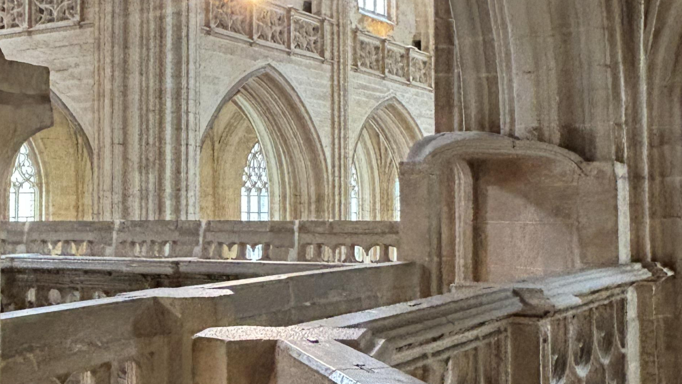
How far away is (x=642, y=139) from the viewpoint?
20.3ft

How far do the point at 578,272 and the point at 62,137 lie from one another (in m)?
13.7

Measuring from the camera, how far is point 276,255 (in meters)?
8.63

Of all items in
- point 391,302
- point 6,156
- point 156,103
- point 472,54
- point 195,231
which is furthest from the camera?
point 156,103

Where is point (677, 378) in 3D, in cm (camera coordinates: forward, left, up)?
(624, -219, -122)

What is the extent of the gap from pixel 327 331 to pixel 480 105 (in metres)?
3.94

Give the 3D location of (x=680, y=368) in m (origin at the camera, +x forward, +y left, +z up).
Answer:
(6.25, -2.21, -1.15)

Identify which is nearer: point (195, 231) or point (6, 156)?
point (6, 156)

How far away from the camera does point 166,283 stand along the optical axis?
18.4 ft

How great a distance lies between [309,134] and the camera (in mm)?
15552

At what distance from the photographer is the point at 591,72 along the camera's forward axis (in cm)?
597

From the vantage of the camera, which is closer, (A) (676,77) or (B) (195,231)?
(A) (676,77)

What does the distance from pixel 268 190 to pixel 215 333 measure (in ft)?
51.6

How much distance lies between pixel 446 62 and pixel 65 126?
39.0 feet

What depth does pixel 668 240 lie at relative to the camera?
6365 mm

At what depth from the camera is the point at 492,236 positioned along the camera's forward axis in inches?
233

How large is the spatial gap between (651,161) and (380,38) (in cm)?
1127

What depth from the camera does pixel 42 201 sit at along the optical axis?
1704 cm

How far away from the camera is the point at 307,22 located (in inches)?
603

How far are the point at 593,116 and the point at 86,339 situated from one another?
4.23 m

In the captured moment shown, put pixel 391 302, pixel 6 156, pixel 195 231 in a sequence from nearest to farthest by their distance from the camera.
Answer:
1. pixel 6 156
2. pixel 391 302
3. pixel 195 231

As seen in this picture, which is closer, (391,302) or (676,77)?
(391,302)

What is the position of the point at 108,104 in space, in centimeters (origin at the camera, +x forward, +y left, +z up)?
(1238, 311, 117)
